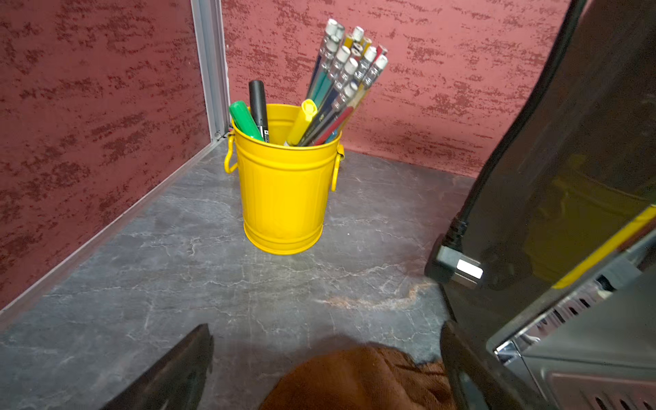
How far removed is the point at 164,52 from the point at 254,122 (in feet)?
0.832

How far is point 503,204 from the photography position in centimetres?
16.2

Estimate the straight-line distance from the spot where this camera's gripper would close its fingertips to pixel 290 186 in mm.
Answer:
120

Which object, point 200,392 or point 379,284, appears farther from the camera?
point 379,284

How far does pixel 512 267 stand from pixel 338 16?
397 mm

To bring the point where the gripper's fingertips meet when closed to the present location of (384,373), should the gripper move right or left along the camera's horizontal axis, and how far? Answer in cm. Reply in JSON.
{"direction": "right", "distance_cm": 3.5}

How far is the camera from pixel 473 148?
448mm

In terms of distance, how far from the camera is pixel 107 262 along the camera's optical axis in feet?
0.674

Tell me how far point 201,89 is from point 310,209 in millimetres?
359

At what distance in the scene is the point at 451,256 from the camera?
0.173 metres

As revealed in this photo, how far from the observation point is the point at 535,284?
5.23 inches

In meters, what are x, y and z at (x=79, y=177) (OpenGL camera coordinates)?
(-0.269, 0.027, -0.250)

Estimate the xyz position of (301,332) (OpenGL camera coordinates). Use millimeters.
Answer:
(-19, -98, -186)

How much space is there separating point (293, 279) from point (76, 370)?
0.502ft

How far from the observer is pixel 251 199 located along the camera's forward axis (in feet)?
0.697

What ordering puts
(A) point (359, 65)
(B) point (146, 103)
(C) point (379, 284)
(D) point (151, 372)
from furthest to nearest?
(B) point (146, 103) → (C) point (379, 284) → (A) point (359, 65) → (D) point (151, 372)

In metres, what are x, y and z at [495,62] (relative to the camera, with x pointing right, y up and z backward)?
(0.270, 0.210, -0.366)

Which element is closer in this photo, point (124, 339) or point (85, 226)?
point (124, 339)

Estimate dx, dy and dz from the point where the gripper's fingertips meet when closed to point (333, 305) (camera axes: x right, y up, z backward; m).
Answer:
(0.008, -0.036, -0.113)

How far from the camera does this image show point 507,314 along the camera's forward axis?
150 millimetres

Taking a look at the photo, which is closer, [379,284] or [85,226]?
[379,284]

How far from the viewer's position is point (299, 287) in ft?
0.711

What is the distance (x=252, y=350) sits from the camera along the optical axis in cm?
17.2

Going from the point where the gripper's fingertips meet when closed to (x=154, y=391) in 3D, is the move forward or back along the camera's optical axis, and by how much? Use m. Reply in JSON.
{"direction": "back", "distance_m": 0.030}

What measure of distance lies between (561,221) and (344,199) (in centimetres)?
23.1

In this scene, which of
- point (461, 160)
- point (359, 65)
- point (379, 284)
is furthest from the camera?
point (461, 160)

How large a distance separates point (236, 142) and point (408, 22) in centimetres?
33.6
